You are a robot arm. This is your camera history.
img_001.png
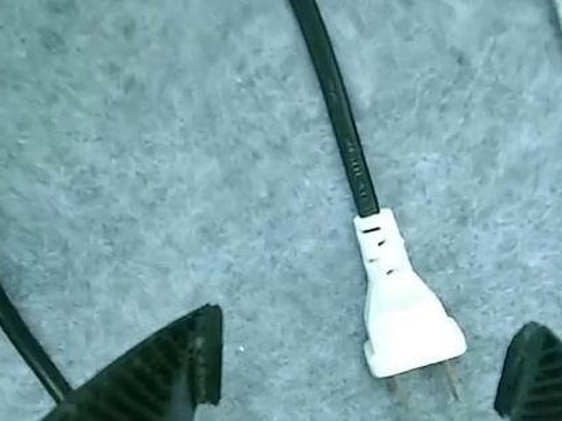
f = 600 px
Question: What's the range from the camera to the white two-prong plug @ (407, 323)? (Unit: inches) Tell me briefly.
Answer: Its depth is about 5.8 in.

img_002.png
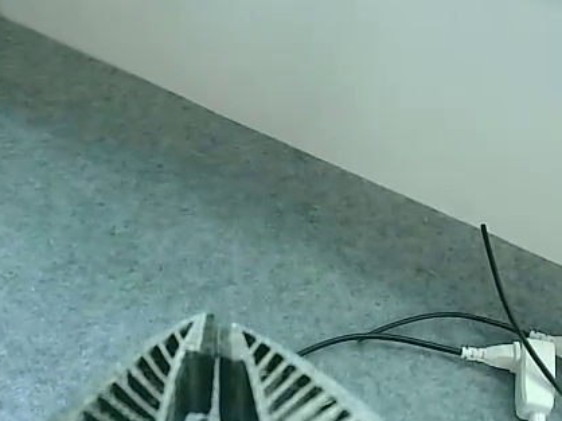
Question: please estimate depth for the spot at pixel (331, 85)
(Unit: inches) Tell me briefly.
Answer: I'd say 21.1 in.

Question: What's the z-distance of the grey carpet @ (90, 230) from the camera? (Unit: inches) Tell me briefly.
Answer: 20.5 in from the camera.

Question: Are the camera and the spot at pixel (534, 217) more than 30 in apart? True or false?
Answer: False.

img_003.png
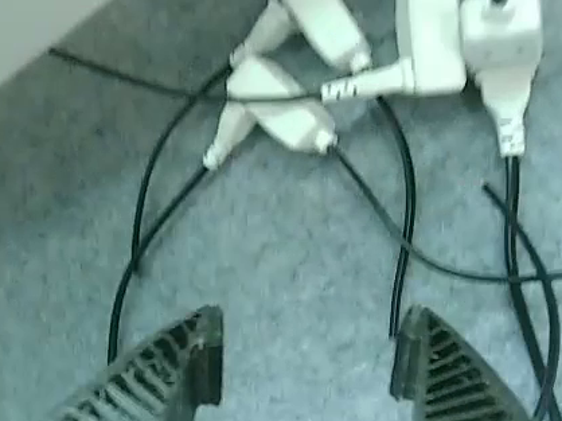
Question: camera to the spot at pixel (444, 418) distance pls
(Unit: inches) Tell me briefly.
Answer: Looks like 3.8 in.

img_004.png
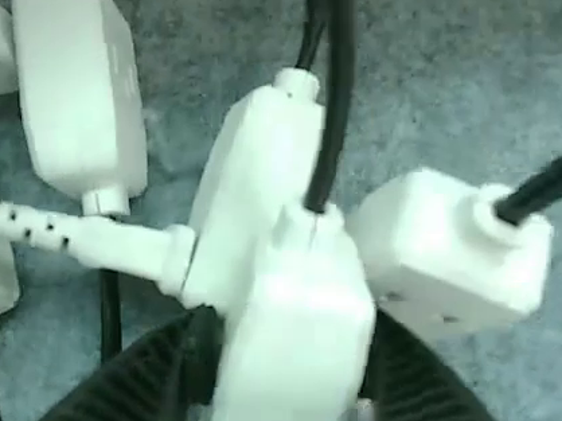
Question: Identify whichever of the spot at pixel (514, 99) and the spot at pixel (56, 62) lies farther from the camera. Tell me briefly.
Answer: The spot at pixel (514, 99) is further away.

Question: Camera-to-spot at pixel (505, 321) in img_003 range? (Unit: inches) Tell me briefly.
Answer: Somewhere near 10.2 in.

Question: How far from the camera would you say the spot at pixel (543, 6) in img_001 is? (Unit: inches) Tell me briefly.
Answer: Roughly 5.4 in from the viewpoint.

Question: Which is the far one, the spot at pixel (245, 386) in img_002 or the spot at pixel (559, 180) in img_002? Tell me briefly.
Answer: My answer is the spot at pixel (559, 180) in img_002.

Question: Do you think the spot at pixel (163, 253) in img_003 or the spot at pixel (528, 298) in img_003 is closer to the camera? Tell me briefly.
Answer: Closer: the spot at pixel (528, 298) in img_003

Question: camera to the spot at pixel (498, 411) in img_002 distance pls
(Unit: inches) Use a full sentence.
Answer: The camera is 17.5 in from the spot at pixel (498, 411) in img_002.

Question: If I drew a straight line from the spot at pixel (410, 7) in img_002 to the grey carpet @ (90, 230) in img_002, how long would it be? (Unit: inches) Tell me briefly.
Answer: About 12.5 in.

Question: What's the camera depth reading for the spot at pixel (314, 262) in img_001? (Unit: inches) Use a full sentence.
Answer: The spot at pixel (314, 262) in img_001 sits about 6.2 in away.

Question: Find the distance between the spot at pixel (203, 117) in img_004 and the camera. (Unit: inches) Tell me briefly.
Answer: Close to 7.3 in.

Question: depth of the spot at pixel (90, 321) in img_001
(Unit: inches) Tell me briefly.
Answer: The depth is 6.4 in.

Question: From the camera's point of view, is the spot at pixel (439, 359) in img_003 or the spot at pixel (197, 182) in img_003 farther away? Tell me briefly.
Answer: My answer is the spot at pixel (197, 182) in img_003.

